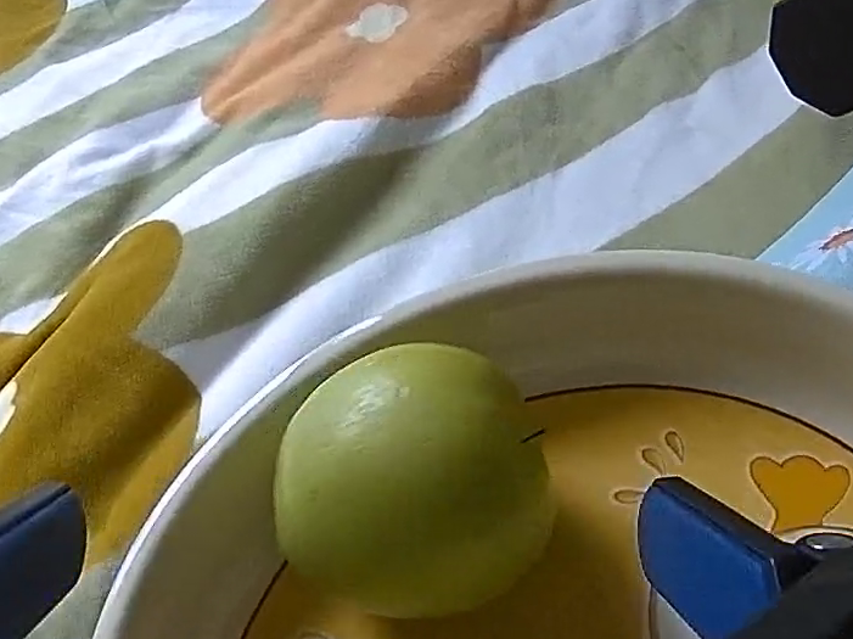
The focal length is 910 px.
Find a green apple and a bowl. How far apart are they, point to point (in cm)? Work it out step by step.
Green apple: at (411, 483), depth ≈ 15.2 cm
Bowl: at (736, 329), depth ≈ 18.8 cm
Offset across the image ≈ 7.8 cm
Depth offset = 18.8 − 15.2 = 3.6 cm
Distance = √(offset across the image² + depth offset²) = √(7.8² + 3.6²) = 8.6 cm
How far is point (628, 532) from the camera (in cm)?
18.3
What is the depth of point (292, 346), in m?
0.486
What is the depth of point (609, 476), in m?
0.192
